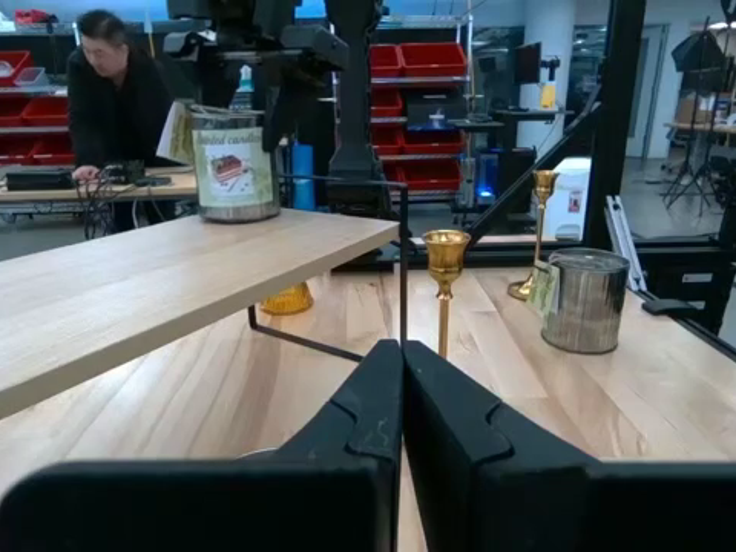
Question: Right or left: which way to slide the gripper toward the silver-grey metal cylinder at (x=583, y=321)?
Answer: Right

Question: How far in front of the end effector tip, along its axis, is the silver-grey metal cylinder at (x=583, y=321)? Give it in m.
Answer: 0.357 meters

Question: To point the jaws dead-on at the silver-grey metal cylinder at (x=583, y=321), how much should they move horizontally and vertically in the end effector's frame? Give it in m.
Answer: 0.216 meters right, then 0.152 meters down

